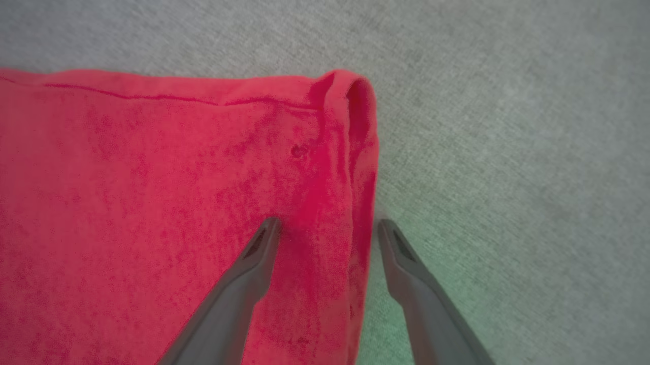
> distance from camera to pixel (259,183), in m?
~0.102 meters
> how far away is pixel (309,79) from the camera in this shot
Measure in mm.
~102 millimeters
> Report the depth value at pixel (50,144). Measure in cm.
~10.2 centimeters
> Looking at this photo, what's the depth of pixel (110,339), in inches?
~4.0 inches
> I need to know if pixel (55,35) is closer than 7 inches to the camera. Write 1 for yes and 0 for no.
1
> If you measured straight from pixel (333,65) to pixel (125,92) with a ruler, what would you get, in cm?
~8.7 centimeters
